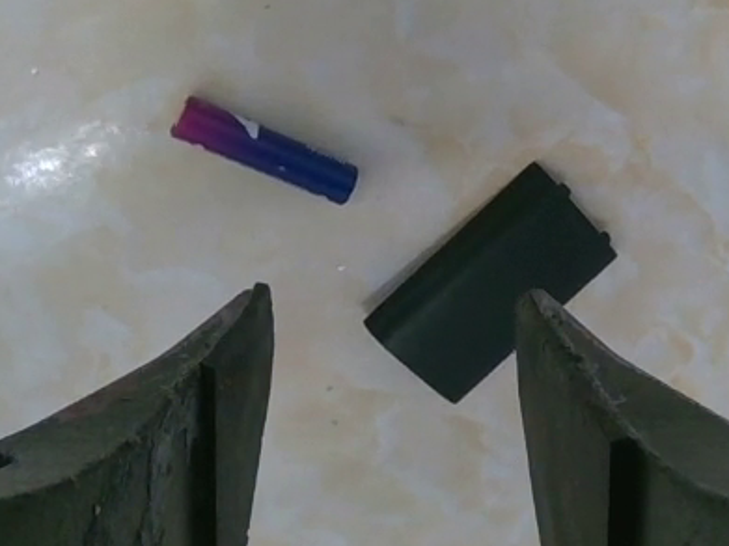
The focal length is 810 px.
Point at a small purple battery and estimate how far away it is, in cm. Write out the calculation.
Position in the image: (207, 127)
Edge pixels: (181, 115), (355, 186)
Apparent size = √((355 - 181)² + (186 - 115)²) = 188 px
True size ≈ 4.3 cm
Distance = focal length × true size / apparent size = 810 × 4.3 / 188 = 18.5 cm
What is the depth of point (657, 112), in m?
0.209
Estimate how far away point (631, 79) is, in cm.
20.4
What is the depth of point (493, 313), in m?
0.218
